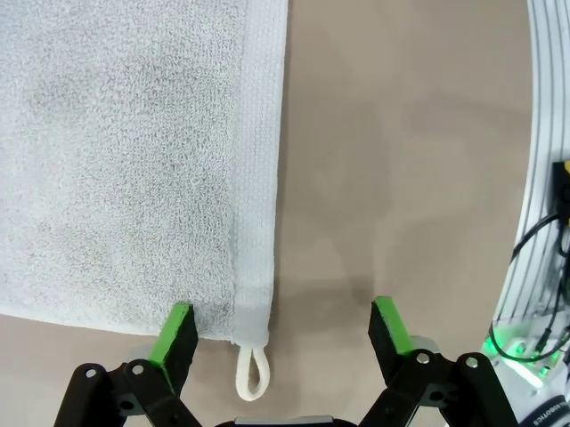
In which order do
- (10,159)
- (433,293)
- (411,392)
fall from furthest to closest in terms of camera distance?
(433,293) → (10,159) → (411,392)

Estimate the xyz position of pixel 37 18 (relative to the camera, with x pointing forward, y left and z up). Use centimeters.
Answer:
(9.9, 11.7, 9.6)

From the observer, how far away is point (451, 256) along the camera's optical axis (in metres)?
0.154

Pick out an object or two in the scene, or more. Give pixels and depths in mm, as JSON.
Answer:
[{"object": "table", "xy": [401, 178], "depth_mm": 140}]

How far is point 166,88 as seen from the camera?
11.9 centimetres

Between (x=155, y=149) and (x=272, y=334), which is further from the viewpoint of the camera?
(x=272, y=334)

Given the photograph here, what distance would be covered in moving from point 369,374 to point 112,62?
0.206 metres

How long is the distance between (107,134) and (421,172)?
14.1cm

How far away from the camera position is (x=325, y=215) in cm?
14.0

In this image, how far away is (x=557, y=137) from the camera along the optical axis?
0.293 m

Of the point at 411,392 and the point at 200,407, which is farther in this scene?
the point at 200,407

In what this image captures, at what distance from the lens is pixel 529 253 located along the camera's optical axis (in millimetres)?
327

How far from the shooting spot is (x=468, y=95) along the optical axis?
5.24 inches

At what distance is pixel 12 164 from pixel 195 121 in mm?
97

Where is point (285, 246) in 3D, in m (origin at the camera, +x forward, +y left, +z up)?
(0.142, -0.001, -0.012)

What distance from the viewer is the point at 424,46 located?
125 millimetres

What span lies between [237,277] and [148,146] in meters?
0.069

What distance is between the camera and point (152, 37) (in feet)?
0.368
